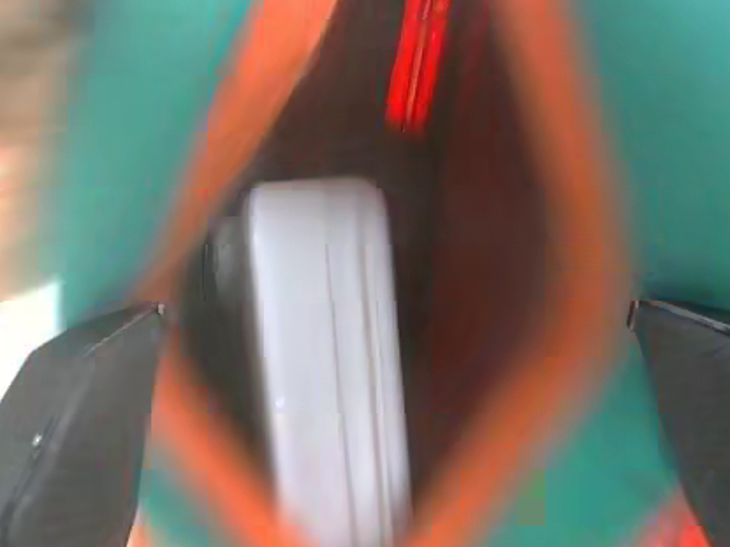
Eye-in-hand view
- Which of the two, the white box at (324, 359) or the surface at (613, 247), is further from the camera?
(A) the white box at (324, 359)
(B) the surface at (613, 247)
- A
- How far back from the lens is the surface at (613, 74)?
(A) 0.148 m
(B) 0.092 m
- B
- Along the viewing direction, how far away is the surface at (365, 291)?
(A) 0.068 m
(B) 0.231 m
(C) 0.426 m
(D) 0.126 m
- D
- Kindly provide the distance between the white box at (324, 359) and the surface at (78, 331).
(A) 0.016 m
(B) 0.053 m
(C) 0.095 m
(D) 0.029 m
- B
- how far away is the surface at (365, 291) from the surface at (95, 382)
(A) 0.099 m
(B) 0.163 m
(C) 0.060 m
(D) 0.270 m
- C
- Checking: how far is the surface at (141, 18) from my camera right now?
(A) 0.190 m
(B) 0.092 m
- B
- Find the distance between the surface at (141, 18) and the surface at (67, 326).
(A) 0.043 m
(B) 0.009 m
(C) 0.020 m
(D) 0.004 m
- A
